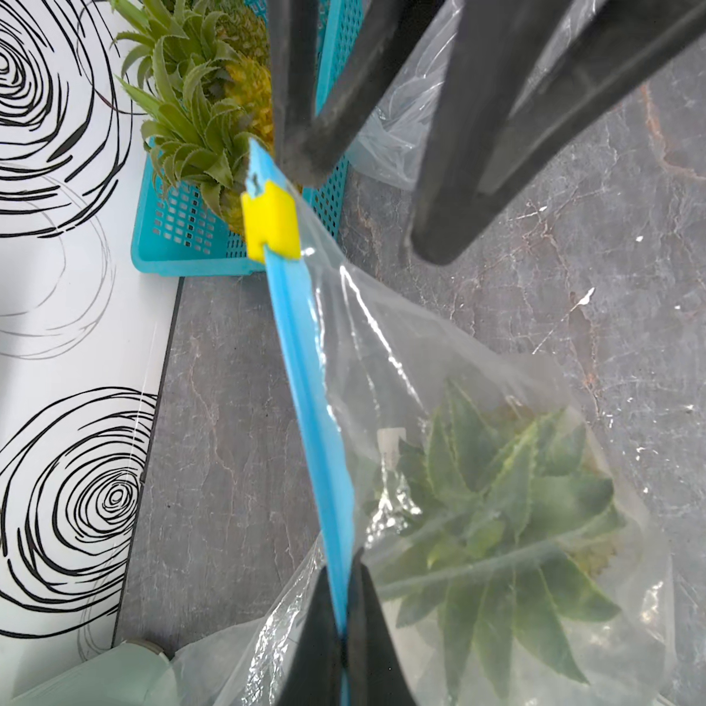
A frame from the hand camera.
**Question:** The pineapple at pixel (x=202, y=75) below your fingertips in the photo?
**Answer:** No.

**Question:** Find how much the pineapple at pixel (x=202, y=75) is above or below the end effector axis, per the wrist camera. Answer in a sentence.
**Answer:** Move 5.2 inches up.

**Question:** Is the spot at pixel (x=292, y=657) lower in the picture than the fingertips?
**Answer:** Yes.

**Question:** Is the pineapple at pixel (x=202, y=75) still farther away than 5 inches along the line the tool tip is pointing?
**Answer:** Yes

